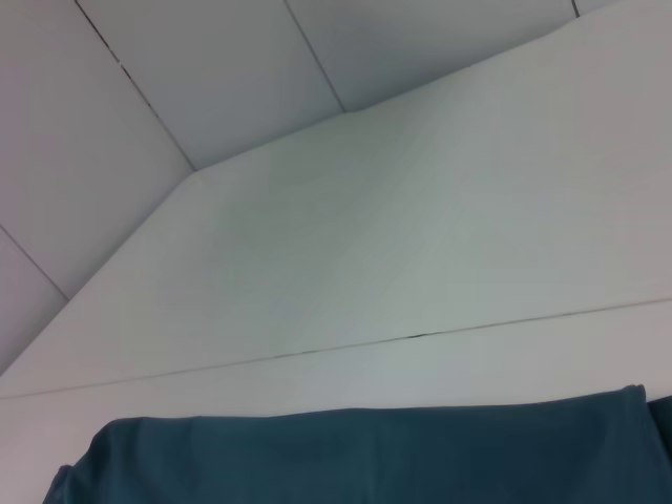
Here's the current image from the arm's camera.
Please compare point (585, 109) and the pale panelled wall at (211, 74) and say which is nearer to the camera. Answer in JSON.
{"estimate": "point (585, 109)"}
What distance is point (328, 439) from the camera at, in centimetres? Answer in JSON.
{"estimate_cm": 46.0}
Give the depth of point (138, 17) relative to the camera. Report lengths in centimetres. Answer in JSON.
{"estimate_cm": 111.3}
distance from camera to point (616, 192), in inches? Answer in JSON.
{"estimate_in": 20.5}
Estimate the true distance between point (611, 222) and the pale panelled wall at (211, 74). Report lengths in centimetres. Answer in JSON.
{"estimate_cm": 83.3}
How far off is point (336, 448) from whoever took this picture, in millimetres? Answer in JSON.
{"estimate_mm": 448}
